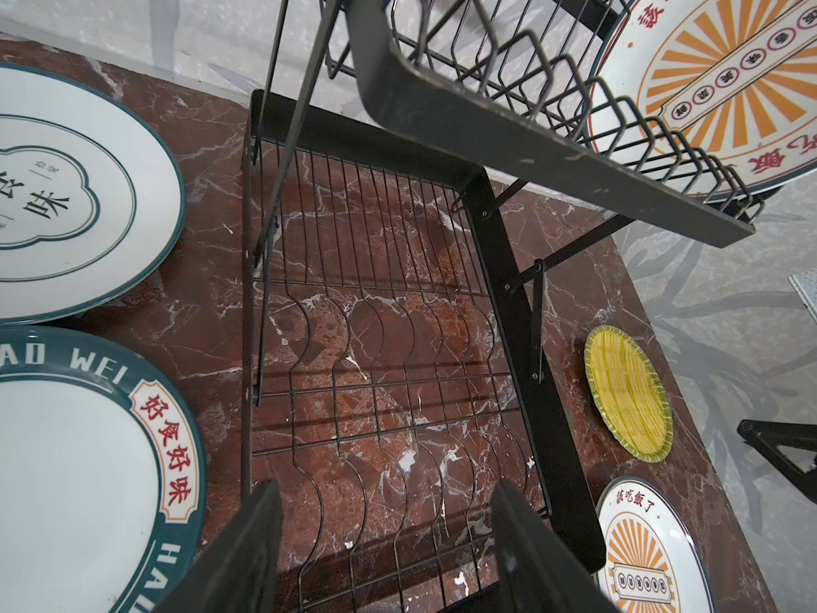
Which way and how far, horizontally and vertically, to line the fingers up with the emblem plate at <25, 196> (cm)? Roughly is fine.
left by 26 and up by 4
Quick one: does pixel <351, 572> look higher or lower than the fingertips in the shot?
Lower.
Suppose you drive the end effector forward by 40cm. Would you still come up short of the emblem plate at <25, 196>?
No.
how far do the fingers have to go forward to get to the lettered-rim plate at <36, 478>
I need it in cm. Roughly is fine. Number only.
7
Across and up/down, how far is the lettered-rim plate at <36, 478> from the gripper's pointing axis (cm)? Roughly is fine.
left by 20 and down by 8
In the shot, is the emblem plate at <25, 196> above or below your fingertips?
Above.
